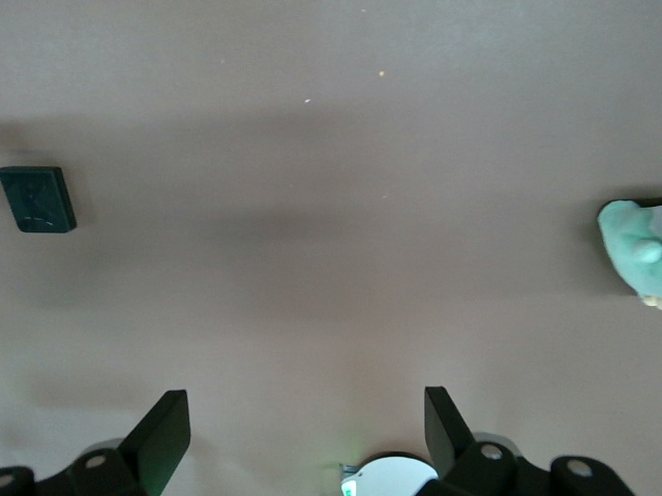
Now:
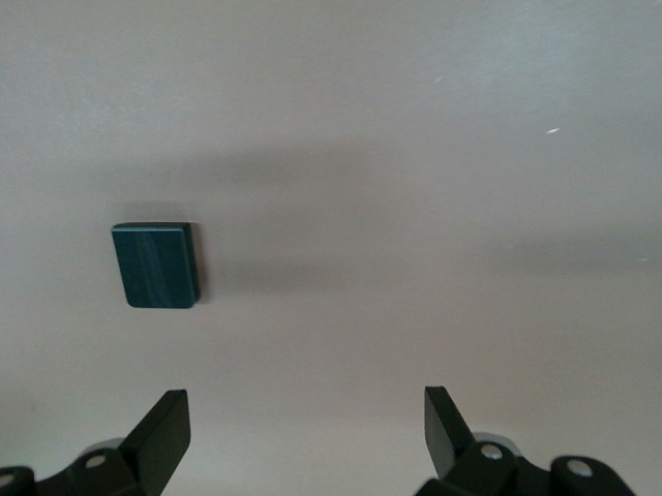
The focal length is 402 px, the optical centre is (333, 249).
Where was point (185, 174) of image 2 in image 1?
[52, 130]
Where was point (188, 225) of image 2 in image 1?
[59, 169]
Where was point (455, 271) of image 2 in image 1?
[255, 206]
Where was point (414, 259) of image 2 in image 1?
[225, 197]
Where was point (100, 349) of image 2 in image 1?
[7, 267]
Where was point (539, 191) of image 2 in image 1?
[304, 147]
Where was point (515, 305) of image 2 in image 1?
[301, 232]
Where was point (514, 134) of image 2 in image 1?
[280, 105]
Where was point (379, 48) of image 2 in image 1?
[177, 38]
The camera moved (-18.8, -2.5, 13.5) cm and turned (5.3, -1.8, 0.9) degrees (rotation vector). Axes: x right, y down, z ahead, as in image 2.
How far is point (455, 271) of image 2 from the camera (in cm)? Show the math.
In image 1: (255, 206)
Lens distortion: small
With the camera's turn undone = (255, 206) rotated by (-5.3, 1.8, -0.9) degrees = (268, 245)
Shift in x = 268 - 455 = -187 px
Pixels from centre = 268 - 333 = -65 px
Depth = (focal length · move right - pixels from centre · move ahead) / shift = (402 · (-18.8) - (-65) · 13.5) / (-187) = (-7557.6 - (-877.5)) / (-187) = -6680.1 / (-187) = 35.7 cm
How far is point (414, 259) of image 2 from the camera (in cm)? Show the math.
In image 1: (225, 197)
Lens distortion: small
With the camera's turn undone = (225, 197) rotated by (-5.3, 1.8, -0.9) degrees = (239, 236)
Shift in x = 239 - 414 = -175 px
Pixels from centre = 239 - 333 = -94 px
Depth = (focal length · move right - pixels from centre · move ahead) / shift = (402 · (-18.8) - (-94) · 13.5) / (-175) = (-7557.6 - (-1269)) / (-175) = -6288.6 / (-175) = 35.9 cm
